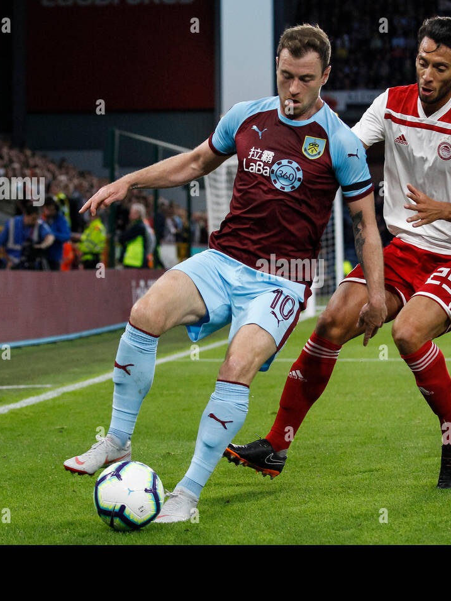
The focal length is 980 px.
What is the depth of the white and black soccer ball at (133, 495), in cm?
365.8
